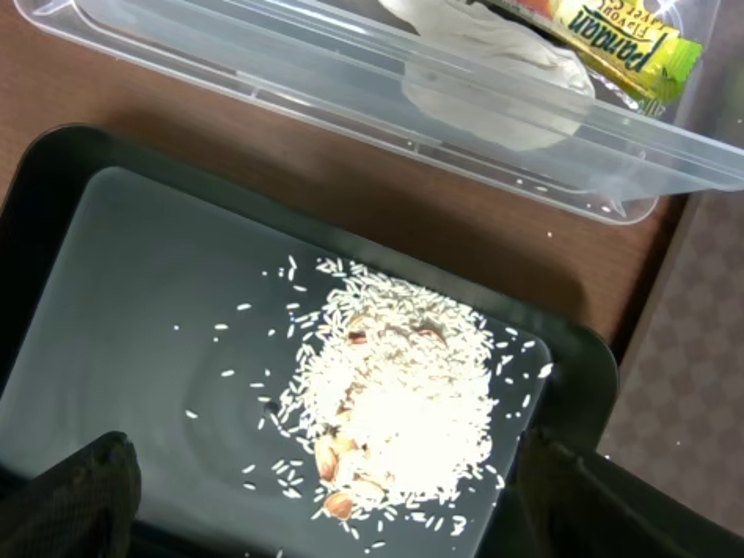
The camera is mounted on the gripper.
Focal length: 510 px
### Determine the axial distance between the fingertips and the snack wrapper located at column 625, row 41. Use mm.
195 millimeters along the approach axis.

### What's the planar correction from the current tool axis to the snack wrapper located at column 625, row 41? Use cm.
It's 14.4 centimeters to the right and 6.7 centimeters up.

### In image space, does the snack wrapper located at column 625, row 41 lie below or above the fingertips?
The snack wrapper located at column 625, row 41 appears above the fingertips in the frame.

